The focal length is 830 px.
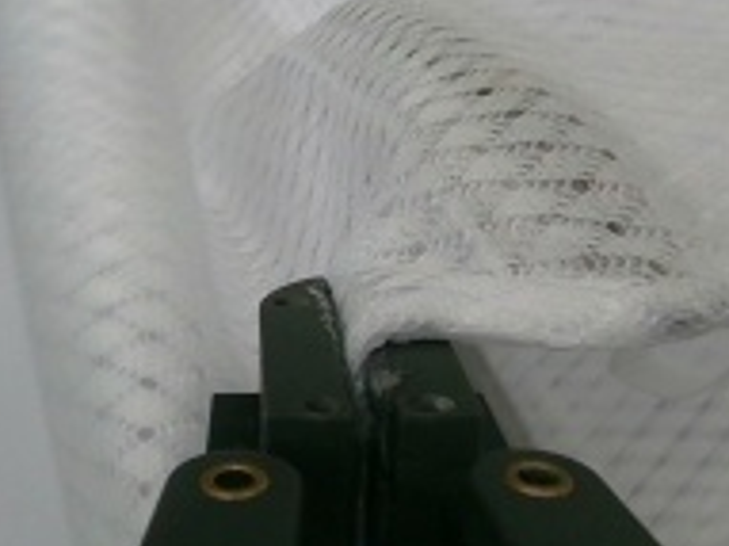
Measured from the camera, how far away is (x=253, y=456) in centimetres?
7.5

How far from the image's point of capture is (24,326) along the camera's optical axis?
23.1 centimetres

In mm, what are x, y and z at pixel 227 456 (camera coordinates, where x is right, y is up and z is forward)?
(-13, -17, 75)

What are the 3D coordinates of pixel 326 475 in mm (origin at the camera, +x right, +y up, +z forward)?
(-4, -20, 79)

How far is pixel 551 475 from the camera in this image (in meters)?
0.076

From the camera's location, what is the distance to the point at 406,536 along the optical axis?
7.9 cm

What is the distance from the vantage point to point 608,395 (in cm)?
17.4

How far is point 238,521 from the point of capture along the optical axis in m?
0.066

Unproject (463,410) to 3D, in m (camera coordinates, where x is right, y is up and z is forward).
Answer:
(0.009, -0.013, 0.080)

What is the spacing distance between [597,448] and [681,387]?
0.070ft

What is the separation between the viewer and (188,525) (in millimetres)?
65

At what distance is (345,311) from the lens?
0.356ft

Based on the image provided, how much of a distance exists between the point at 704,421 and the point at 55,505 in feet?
0.496

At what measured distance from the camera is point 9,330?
0.760ft
